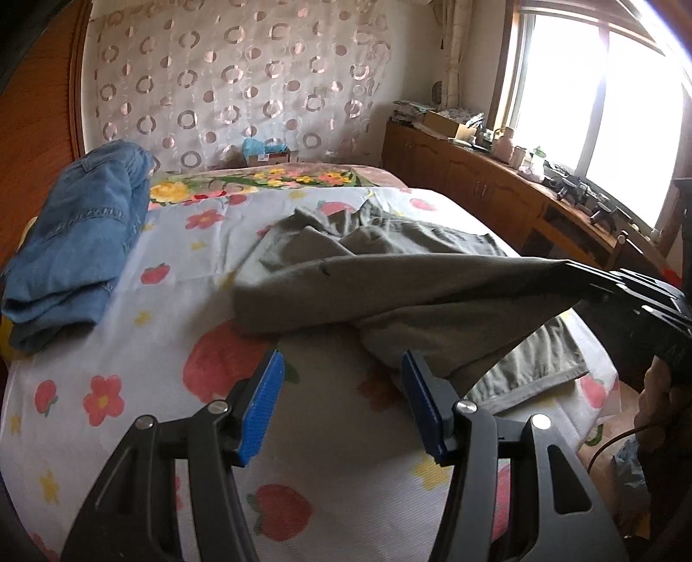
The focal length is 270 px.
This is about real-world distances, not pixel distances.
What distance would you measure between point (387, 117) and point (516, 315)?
227.9 centimetres

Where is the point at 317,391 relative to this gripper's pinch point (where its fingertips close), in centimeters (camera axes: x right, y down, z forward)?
(-1.7, 3.3, 3.3)

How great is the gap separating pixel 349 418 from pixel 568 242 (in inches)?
50.32

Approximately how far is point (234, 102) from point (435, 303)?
200.6cm

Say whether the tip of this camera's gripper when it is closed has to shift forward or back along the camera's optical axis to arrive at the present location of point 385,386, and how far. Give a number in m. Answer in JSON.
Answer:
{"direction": "forward", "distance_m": 0.042}

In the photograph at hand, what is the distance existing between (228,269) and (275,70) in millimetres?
1917

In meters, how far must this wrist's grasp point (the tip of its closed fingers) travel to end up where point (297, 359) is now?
0.061

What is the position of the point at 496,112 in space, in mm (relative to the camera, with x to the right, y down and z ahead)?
(1087, -1247, 1349)

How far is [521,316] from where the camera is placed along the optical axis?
0.128 m

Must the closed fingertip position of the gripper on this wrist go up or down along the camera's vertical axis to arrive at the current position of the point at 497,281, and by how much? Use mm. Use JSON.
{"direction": "up", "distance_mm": 38}

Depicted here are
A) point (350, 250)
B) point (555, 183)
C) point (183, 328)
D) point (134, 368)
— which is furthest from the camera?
point (555, 183)

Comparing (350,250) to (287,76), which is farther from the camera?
(287,76)

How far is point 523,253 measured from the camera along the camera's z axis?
1172 millimetres

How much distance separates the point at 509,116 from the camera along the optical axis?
1.354 meters

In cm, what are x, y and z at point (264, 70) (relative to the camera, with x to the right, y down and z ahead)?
(-55.1, -151.8, 133.3)

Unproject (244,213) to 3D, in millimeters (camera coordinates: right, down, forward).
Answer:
(-132, -98, 327)

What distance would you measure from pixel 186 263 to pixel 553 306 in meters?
0.312

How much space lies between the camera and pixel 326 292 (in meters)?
0.178

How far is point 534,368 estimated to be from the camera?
0.608 ft

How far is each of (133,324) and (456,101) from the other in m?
2.325

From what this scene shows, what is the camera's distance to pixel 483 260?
139 millimetres

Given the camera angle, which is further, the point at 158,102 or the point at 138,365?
the point at 158,102

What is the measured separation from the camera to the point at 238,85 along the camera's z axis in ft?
4.397

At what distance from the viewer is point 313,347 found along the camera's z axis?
0.625 feet

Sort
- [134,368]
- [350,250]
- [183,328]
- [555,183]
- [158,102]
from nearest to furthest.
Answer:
[134,368] < [183,328] < [350,250] < [555,183] < [158,102]

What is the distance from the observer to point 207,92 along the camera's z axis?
127.8 centimetres

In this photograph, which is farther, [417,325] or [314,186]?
[314,186]
